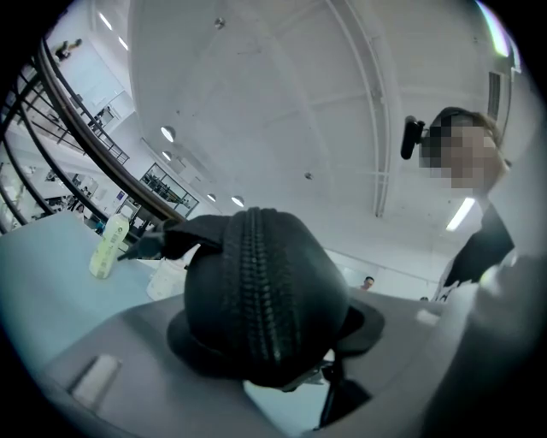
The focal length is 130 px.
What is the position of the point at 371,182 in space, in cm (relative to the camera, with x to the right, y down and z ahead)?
(224.2, -84.2, 259.8)

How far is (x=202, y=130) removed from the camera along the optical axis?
357.6 cm

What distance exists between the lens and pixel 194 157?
528.3 centimetres

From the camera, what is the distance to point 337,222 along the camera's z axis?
3.591m

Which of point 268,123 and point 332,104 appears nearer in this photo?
point 332,104

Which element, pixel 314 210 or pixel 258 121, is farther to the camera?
pixel 314 210

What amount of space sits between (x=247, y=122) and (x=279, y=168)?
64.96 inches

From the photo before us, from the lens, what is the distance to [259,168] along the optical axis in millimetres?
4262

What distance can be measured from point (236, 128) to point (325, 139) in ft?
8.343

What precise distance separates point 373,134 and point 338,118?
2.335 feet

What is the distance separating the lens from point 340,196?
358.3cm

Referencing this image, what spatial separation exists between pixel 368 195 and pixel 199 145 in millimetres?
6156

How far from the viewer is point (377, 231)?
2.898 metres

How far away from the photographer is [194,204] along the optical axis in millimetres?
6853

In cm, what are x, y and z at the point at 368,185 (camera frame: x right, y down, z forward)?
(224.3, -80.3, 270.3)

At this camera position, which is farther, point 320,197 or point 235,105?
point 320,197

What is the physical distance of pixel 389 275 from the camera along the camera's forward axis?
7.464 ft
